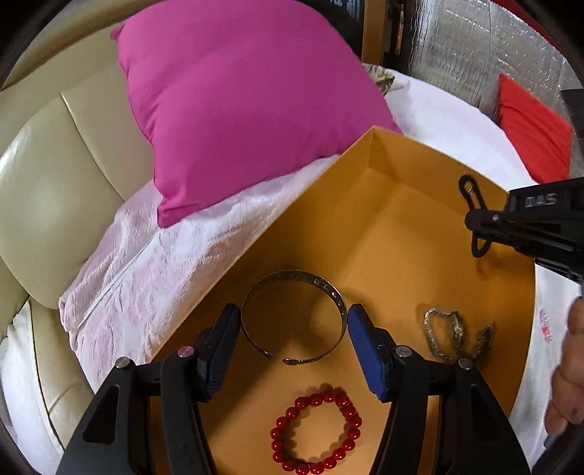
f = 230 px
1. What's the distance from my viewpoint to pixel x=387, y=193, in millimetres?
231mm.
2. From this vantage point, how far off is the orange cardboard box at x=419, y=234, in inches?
I'd say 7.7in.
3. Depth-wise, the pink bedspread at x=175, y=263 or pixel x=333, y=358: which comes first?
That would be pixel x=333, y=358.
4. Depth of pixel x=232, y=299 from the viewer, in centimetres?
Maybe 13.8cm.
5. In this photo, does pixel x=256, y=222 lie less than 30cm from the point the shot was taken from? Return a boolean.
True
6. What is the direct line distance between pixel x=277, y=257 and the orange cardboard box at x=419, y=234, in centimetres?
14.2cm or so.
